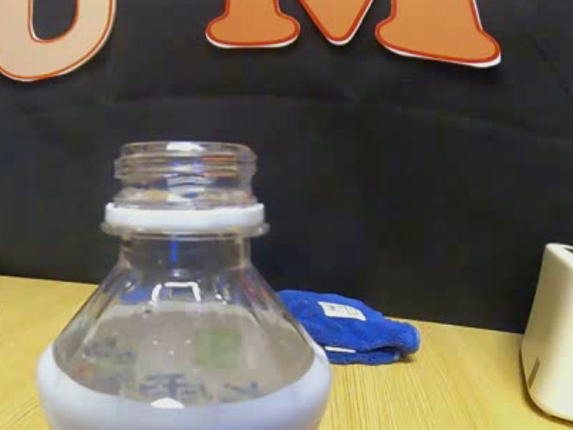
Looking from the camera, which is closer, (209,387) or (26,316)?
(209,387)

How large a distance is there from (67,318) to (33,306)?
0.290 ft

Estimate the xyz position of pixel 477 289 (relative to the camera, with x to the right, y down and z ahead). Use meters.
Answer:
(0.276, 0.101, 0.611)

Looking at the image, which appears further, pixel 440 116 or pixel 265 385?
pixel 440 116

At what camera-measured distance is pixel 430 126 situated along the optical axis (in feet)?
1.92

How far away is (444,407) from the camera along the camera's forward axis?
396 millimetres

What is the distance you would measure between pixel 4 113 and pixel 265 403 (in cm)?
87.4

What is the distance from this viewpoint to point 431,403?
402mm

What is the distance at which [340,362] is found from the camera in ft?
1.60

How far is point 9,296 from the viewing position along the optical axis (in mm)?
644

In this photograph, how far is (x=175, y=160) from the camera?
0.275ft

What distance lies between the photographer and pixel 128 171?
0.279 ft

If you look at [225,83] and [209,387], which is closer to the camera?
[209,387]

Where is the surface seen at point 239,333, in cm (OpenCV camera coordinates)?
(-0.8, 2.4, 7.9)

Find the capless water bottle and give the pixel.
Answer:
(181, 409)

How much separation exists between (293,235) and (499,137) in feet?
1.10

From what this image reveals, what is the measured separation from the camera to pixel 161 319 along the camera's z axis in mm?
77
